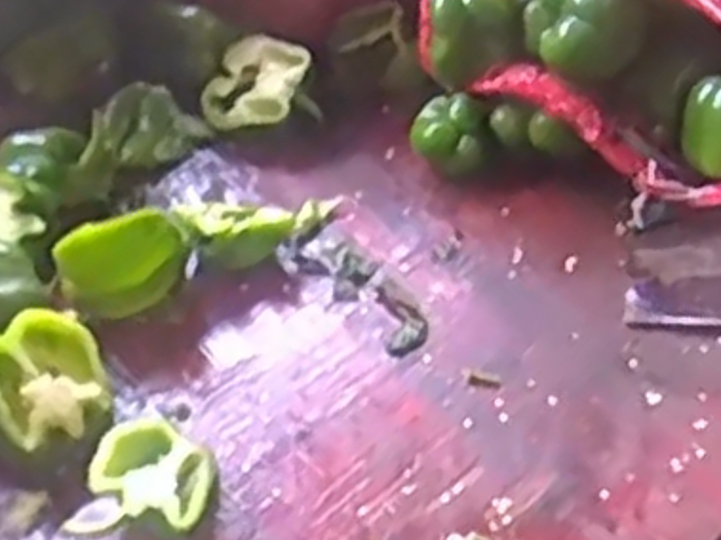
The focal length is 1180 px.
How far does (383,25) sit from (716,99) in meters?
0.300

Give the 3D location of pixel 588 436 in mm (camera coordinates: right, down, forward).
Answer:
(143, 103, 732)

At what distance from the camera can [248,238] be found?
83.9 centimetres

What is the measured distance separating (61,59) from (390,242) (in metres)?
0.369

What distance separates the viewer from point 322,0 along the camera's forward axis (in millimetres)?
1009

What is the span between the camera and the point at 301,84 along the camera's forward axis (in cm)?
97.3

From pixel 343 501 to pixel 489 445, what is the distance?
9.4 cm

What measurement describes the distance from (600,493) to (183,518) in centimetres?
23.7

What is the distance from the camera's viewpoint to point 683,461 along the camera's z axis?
713 mm

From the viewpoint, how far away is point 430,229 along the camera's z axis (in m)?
0.887

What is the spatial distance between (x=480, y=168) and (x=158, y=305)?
26.0 centimetres

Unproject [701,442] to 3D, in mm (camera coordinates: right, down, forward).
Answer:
(212, 107, 722)

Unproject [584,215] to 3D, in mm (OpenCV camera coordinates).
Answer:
(171, -41, 885)

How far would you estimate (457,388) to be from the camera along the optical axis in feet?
2.524

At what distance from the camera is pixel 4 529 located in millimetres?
725

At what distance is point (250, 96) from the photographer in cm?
97.3

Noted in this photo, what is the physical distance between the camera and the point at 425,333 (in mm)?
810

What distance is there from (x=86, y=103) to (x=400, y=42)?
0.932 feet
